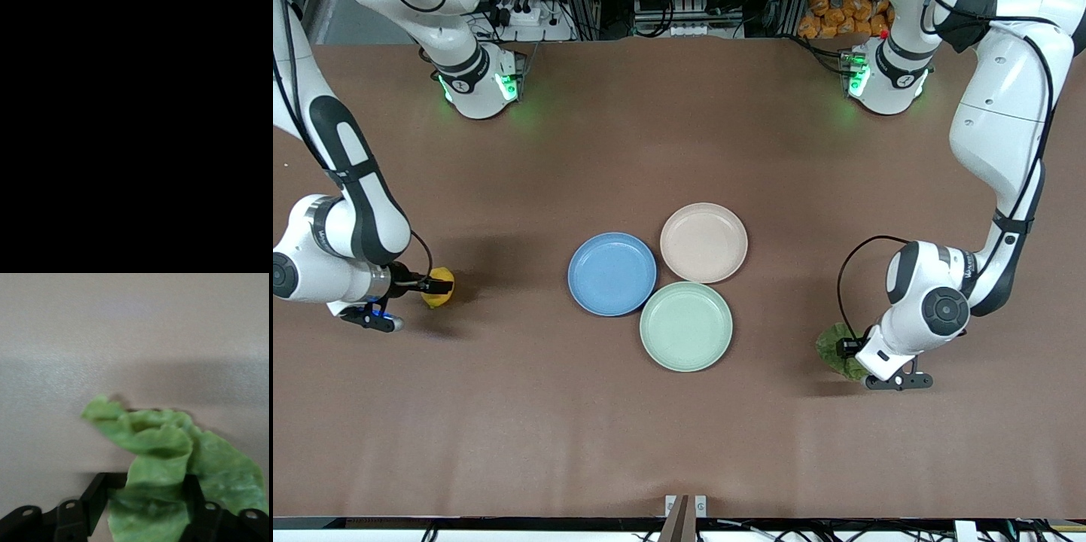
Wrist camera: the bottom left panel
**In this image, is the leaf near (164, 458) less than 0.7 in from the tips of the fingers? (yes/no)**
No.

